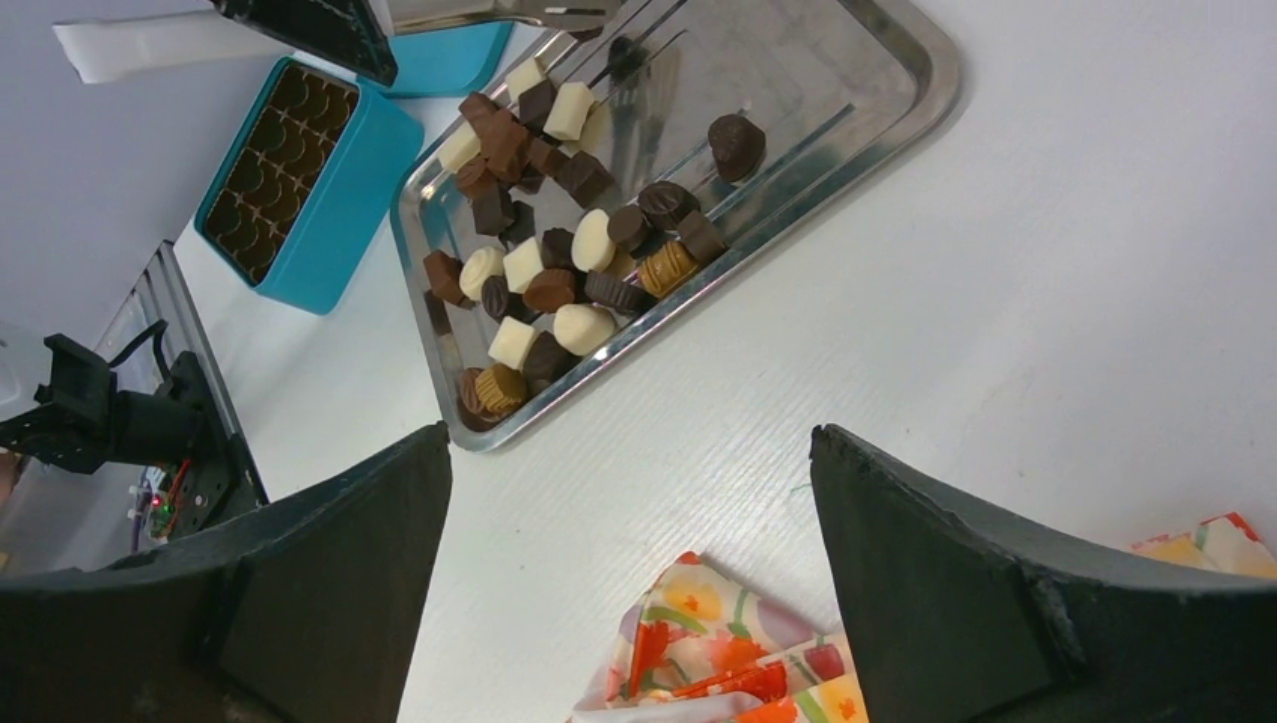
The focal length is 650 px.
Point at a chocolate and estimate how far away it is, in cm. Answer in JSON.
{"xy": [738, 139], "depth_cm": 34.5}
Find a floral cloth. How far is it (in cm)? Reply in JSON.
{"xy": [711, 640], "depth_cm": 28.3}
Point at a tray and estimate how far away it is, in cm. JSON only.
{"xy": [836, 68], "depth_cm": 34.1}
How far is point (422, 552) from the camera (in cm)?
12.9
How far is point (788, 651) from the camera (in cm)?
26.2
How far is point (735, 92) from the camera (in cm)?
37.3
